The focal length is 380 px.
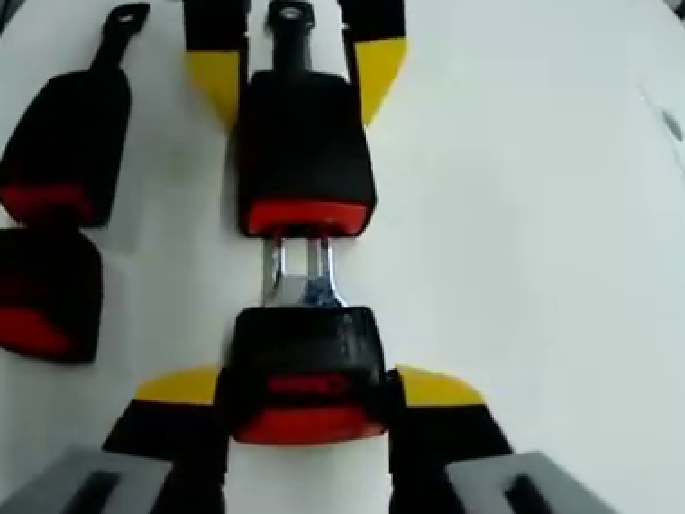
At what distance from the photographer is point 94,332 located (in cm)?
11.4

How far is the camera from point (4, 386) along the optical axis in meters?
0.11

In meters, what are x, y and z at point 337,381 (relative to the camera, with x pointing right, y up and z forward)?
(-0.001, -0.038, 0.114)

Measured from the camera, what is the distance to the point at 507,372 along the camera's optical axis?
15.9 centimetres

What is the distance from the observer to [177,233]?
147mm

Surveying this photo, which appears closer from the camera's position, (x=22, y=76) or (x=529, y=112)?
(x=22, y=76)

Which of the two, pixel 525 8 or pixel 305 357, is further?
pixel 525 8

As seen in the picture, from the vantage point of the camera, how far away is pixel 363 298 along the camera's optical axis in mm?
156

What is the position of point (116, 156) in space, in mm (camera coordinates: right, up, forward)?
(-91, 39, 132)

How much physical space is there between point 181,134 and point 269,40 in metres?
0.08

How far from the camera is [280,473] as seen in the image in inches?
5.01

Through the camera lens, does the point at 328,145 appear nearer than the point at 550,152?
Yes

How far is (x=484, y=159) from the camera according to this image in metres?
0.19

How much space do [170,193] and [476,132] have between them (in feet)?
0.54

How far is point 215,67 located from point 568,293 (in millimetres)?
201

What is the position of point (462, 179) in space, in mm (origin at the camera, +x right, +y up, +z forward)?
(62, 38, 186)

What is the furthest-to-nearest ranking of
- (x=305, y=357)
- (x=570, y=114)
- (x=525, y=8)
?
(x=525, y=8)
(x=570, y=114)
(x=305, y=357)

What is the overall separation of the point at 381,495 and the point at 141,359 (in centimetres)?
10.8

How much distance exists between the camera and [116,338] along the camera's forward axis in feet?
0.42

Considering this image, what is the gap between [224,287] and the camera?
14.5 centimetres

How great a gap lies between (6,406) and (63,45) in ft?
0.69

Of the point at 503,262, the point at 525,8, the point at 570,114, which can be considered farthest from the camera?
the point at 525,8

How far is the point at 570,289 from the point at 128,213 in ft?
0.72
